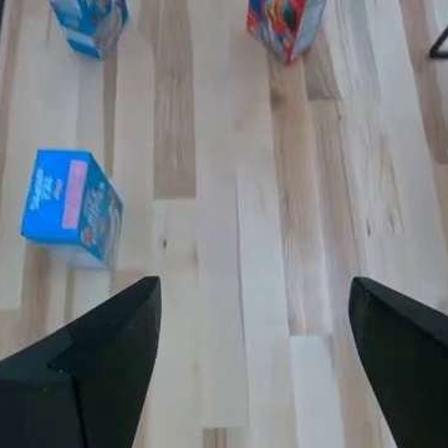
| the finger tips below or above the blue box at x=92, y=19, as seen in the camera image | below |
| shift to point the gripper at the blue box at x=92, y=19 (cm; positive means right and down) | -14.8, -11.3 |
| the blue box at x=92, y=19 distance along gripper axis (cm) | 38.0 |
